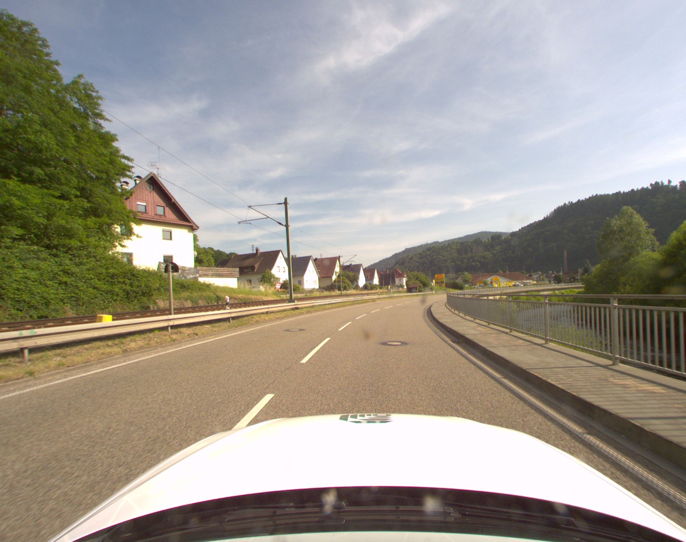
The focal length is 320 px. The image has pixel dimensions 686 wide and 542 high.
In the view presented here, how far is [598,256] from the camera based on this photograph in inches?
1678

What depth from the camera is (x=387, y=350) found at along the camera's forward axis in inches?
322

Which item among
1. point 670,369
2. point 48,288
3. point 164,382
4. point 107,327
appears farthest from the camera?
point 48,288

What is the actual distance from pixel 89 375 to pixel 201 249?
216ft

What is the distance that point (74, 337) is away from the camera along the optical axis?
710cm

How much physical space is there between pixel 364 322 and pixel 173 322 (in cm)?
875

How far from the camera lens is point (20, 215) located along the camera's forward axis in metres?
15.4

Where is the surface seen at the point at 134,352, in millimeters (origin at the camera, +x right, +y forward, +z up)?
(-5032, 7904, -1977)

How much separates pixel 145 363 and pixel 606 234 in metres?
54.5

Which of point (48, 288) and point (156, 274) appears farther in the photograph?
point (156, 274)

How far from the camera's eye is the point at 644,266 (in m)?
33.0

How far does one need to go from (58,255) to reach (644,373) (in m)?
22.3

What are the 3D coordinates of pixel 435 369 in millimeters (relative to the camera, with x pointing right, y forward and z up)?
(1859, 6099, -1933)

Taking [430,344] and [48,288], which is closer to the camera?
[430,344]

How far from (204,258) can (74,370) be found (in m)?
64.2

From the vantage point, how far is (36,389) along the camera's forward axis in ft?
16.7

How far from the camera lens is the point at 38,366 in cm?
587

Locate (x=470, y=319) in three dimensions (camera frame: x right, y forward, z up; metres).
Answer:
(6.09, 14.59, -2.27)

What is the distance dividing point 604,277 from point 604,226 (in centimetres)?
692

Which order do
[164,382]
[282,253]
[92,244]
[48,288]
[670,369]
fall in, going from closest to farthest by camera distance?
[670,369] → [164,382] → [48,288] → [92,244] → [282,253]

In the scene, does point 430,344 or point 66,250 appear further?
point 66,250

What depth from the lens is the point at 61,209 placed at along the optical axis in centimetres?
1641

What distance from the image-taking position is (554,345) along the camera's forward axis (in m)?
7.04
